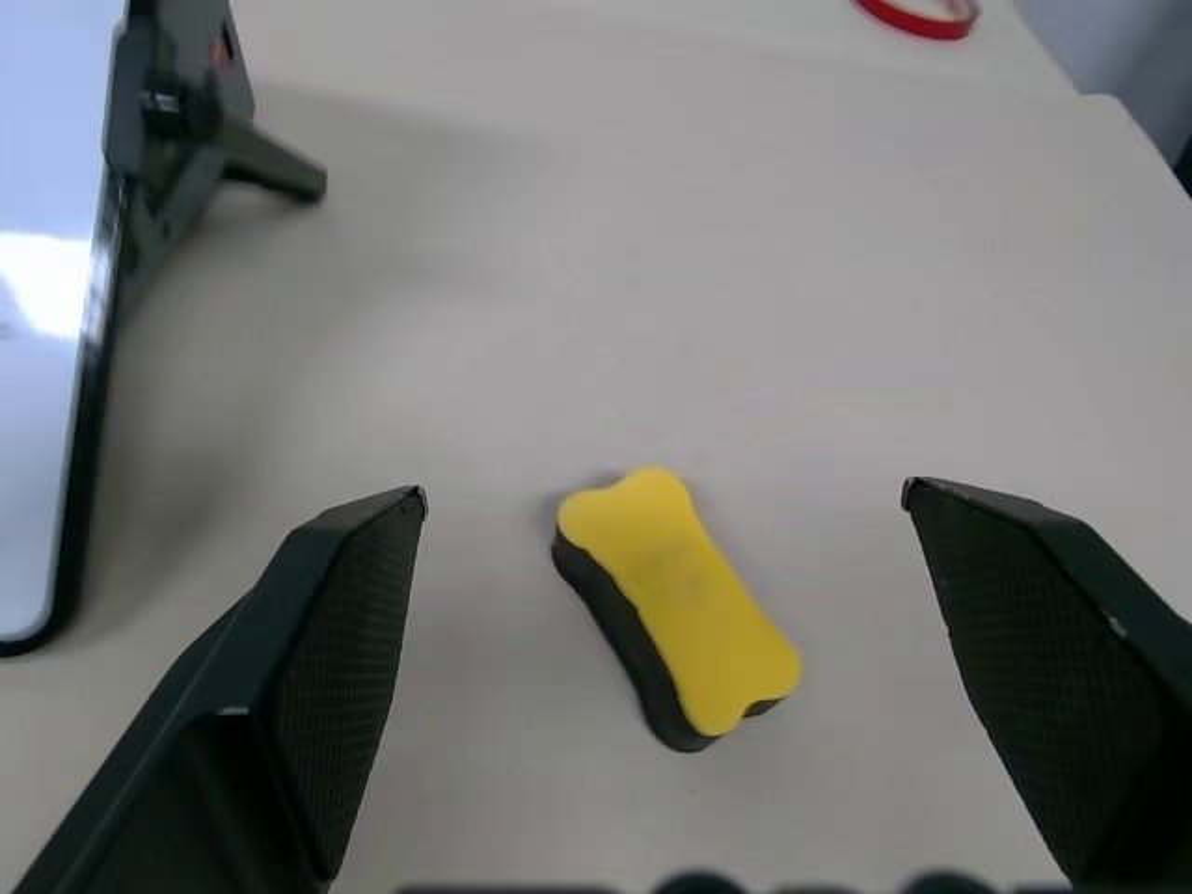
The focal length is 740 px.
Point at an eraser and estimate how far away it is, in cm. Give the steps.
Pixel: (678, 609)
Endpoints: (601, 486), (740, 718)
Size in the image = sqrt((740 - 601)**2 + (718 - 486)**2) = 270 px
True size ~ 6.9 cm
Depth = focal length * true size / size in the image = 740 * 6.9 / 270 = 18.9 cm
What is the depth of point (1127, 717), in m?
0.061
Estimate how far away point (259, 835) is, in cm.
6.2
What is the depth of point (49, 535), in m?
0.162
